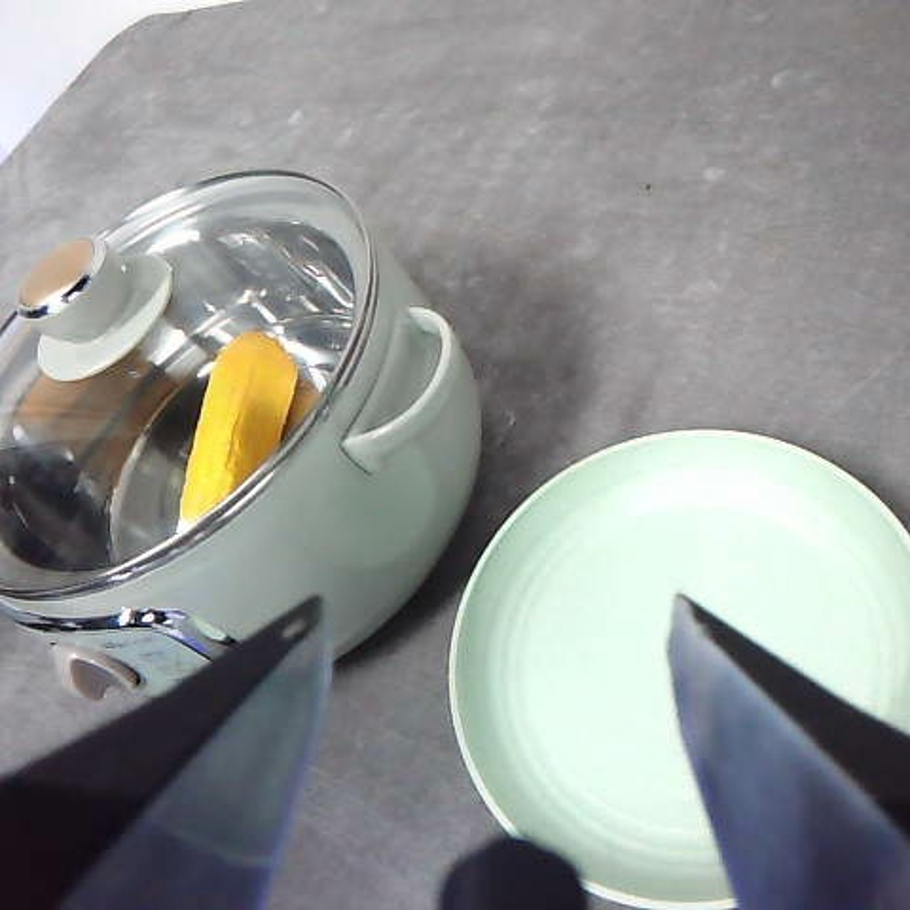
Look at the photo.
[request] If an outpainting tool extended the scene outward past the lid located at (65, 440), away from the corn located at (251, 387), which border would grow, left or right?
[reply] Left.
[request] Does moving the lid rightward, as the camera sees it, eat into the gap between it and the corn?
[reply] Yes.
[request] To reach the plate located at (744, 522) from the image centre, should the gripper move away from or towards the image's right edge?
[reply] Towards.
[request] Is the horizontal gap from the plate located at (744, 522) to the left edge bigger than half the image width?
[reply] Yes.
